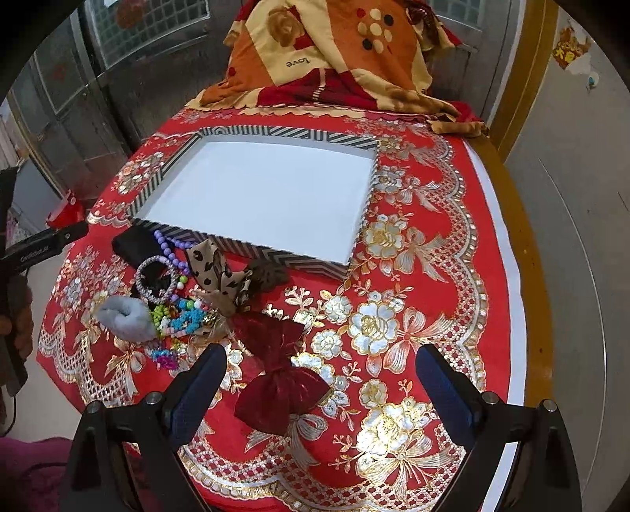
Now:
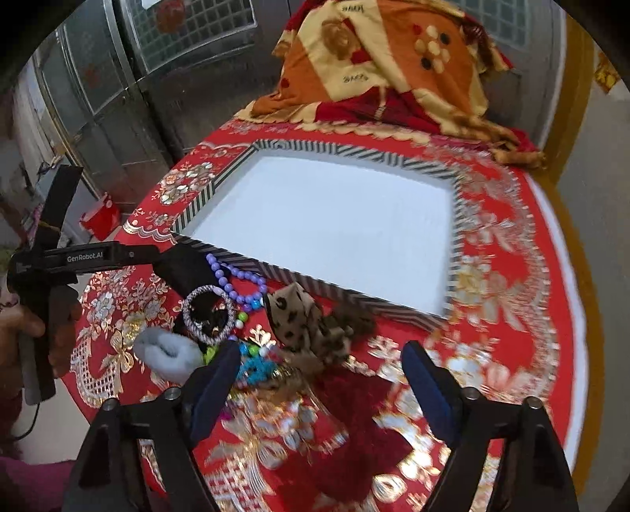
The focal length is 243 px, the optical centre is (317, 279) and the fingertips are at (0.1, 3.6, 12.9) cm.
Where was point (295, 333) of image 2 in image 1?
[212, 280]
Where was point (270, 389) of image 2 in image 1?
[203, 336]
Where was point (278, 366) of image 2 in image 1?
[207, 313]
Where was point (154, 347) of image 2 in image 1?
[113, 311]
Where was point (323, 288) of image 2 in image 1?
[242, 247]
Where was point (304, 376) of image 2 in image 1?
[225, 319]
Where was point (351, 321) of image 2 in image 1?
[264, 272]
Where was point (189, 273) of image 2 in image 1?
[140, 248]
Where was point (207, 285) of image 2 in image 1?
[154, 256]
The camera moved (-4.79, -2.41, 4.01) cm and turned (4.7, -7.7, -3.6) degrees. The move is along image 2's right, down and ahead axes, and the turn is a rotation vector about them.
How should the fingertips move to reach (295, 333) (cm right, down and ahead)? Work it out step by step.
Same point in image 1: (212, 280)
Lens distortion: too large to triangulate
Depth by eye ≈ 15.1 cm
Right of the camera = (x − centre x) × depth ÷ focal length = (295 − 317) × 15.1 ÷ 243 = -1.4 cm
Down from the camera = (y − centre y) × depth ÷ focal length = (333 − 279) × 15.1 ÷ 243 = 3.4 cm
From the fingertips = (right, down, depth) − fingertips = (-1.4, 3.4, 15.1) − (0.1, 3.6, 12.9) = (-1.5, -0.2, 2.2) cm
Between the fingers? no
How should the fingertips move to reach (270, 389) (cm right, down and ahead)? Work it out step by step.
Same point in image 1: (203, 336)
Lens distortion: too large to triangulate
Depth by eye ≈ 18.8 cm
Right of the camera ≈ -4.0 cm
Down from the camera ≈ 9.3 cm
From the fingertips = (right, down, depth) − fingertips = (-4.0, 9.3, 18.8) − (0.1, 3.6, 12.9) = (-4.1, 5.7, 5.9) cm
Between the fingers? no
